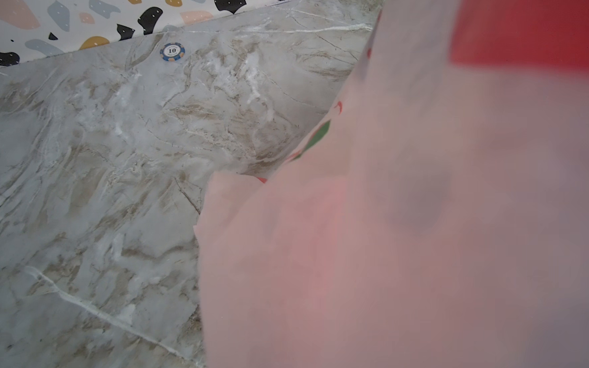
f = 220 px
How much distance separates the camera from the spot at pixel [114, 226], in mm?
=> 271 mm or so.
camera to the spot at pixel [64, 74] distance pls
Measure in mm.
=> Approximately 380 mm.
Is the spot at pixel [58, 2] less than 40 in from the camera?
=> Yes.
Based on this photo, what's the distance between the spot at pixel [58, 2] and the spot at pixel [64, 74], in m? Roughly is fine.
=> Roughly 0.10 m.
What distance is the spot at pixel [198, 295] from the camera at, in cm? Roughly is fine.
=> Its depth is about 24 cm.
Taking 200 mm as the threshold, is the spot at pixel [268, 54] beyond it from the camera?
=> Yes.
